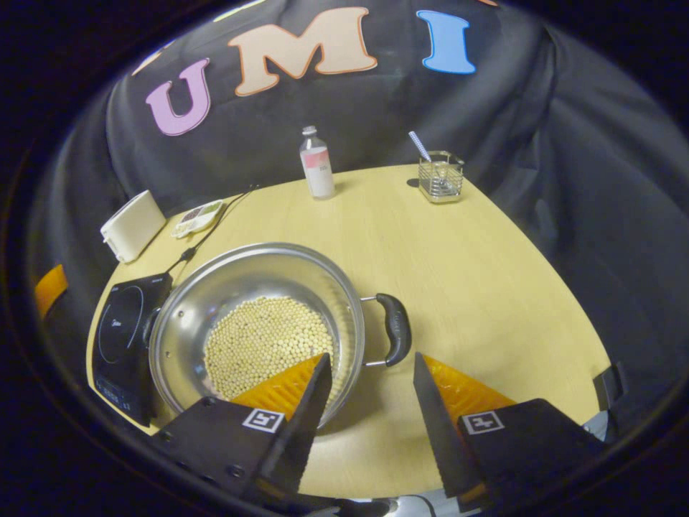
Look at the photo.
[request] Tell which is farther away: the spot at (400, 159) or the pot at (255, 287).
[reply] The spot at (400, 159).
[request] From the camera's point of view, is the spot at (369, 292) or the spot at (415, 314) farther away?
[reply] The spot at (369, 292).
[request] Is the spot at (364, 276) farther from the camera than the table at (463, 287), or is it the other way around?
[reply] The spot at (364, 276).
